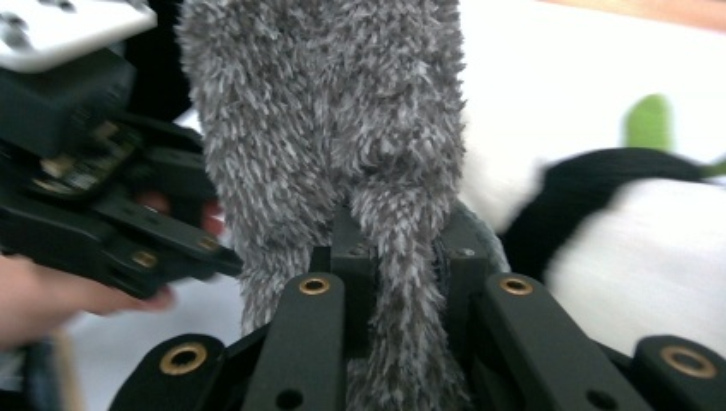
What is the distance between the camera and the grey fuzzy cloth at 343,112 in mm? ~94mm
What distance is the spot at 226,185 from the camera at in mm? ~104mm
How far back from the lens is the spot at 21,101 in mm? ~138mm
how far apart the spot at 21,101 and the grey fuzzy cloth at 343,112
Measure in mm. ~130mm
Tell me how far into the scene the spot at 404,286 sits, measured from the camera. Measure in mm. ~79mm
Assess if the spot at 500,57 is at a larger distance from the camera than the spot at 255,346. yes
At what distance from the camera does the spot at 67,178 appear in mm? ~155mm
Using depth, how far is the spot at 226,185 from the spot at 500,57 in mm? ~293mm
